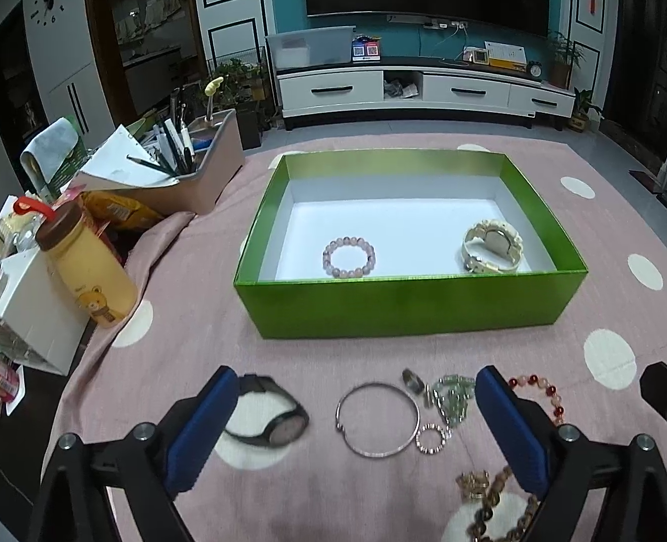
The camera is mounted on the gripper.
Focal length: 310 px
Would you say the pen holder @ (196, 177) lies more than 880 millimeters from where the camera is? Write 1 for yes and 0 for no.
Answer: 0
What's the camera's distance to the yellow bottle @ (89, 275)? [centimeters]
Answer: 24.5 centimeters.
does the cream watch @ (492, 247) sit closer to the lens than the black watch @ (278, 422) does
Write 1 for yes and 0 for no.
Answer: 0
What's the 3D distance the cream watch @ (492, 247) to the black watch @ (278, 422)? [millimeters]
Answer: Just about 264 millimeters.
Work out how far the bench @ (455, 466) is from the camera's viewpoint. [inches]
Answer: Maybe 6.7 inches.
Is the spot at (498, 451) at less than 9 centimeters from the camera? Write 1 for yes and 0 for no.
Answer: 0
